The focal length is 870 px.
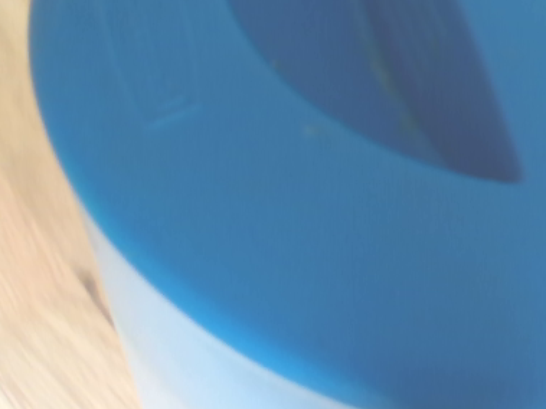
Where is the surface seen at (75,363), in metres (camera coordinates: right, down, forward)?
(-0.096, 0.078, 0.439)

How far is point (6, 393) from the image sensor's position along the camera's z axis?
0.43 m

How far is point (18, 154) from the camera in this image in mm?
412

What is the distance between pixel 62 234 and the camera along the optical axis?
1.398ft

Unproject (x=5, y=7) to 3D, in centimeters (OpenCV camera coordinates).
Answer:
(-11.9, -8.8, 39.8)

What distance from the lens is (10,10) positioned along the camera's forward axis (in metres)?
0.40

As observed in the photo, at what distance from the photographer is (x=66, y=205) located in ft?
1.39

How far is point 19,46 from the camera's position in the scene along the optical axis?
403 mm

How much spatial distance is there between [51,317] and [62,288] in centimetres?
1.5

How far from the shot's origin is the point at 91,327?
0.44m

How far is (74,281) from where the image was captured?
1.417ft

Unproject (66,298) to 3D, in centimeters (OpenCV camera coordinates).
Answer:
(-9.9, 4.6, 43.2)

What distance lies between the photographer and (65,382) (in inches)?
17.30
